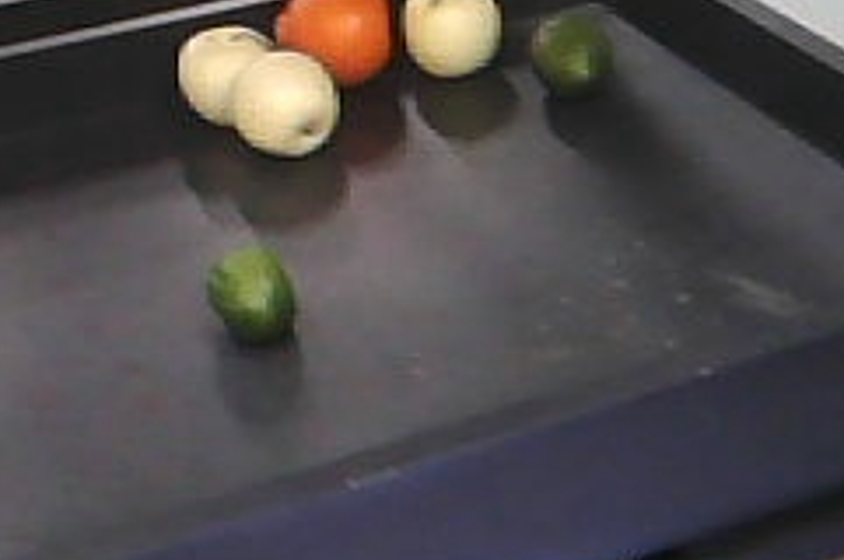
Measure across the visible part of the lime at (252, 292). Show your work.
Real size ≈ 6.5 cm
Edges: (231, 250), (278, 344)
Apparent size = √((278 - 231)² + (344 - 250)²) = 105 px
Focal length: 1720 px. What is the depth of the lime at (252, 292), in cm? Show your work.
Depth = focal length × real size / apparent size = 1720 × 6.5 / 105 = 106.5 cm
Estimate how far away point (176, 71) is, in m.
1.419
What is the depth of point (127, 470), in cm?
96.4
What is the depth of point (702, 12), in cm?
137.2
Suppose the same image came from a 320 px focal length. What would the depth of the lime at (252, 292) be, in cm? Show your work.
Depth = focal length × real size / apparent size = 320 × 6.5 / 105 = 19.8 cm
